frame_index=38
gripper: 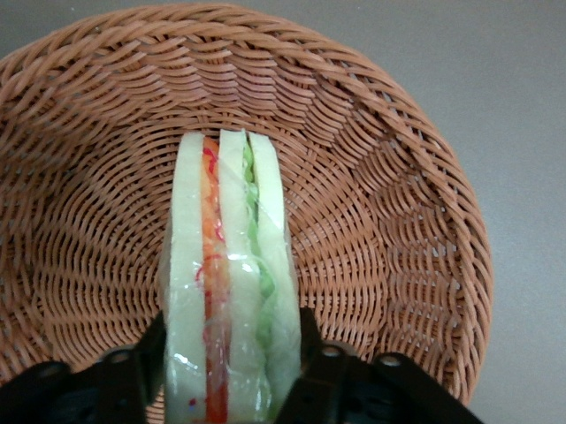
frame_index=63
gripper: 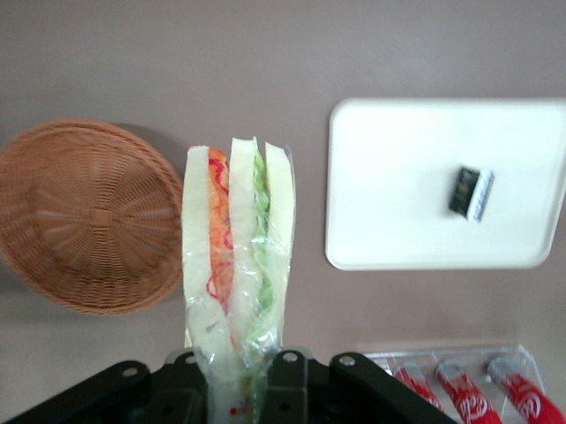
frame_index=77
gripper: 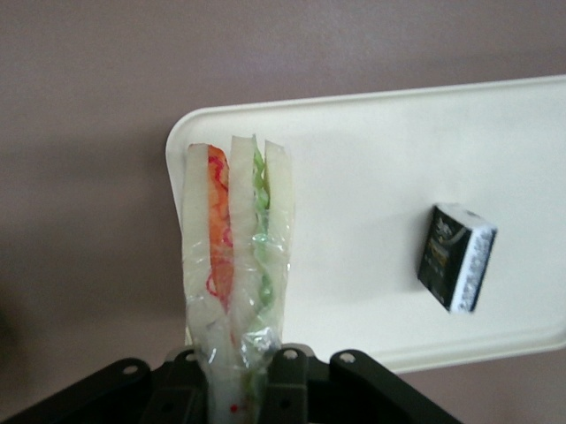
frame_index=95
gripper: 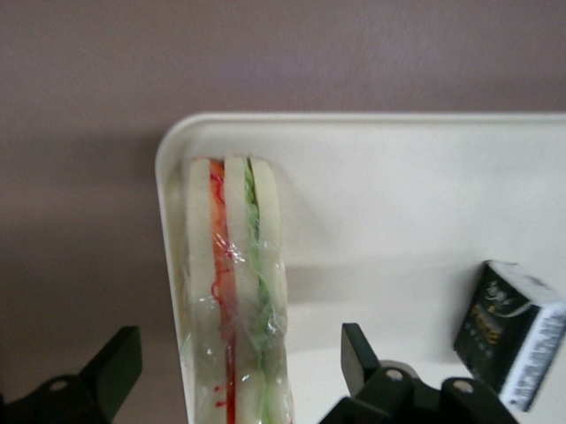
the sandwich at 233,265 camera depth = 0.172 metres
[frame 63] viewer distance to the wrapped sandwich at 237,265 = 0.145 metres
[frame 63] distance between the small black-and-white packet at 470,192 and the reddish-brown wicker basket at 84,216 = 0.582 metres
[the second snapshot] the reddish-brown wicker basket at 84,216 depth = 0.525 metres
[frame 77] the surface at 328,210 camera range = 0.288 metres
